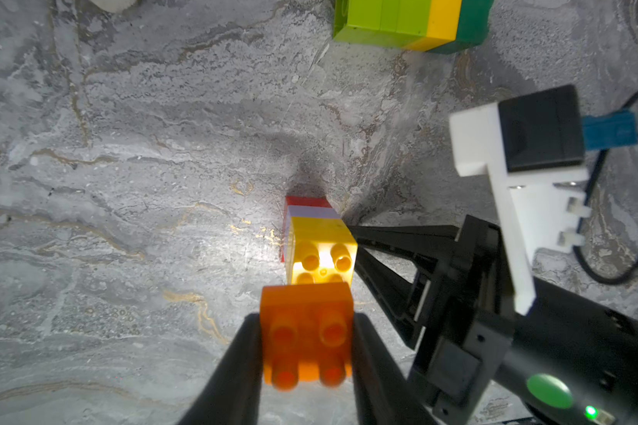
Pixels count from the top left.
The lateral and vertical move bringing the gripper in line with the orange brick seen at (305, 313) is 0.1 in left and 0.5 in up.
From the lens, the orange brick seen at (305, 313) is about 3.4 in away.
